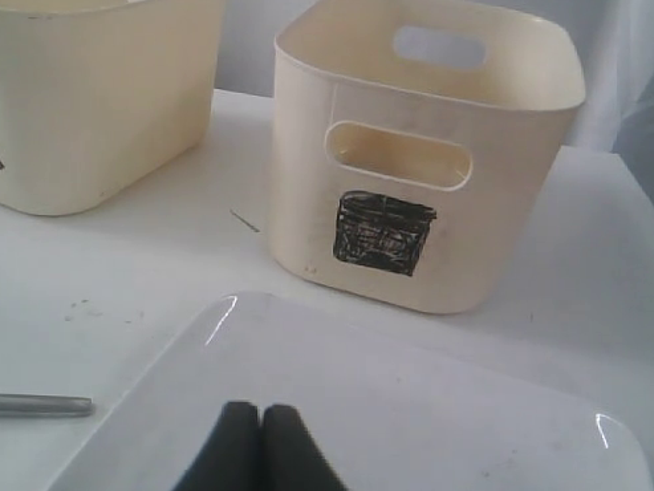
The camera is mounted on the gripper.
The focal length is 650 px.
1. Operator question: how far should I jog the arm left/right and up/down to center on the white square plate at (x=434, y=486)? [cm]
Right by 8.5 cm, then down by 13.2 cm
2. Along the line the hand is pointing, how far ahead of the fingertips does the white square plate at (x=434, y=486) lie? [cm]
Roughly 15.5 cm
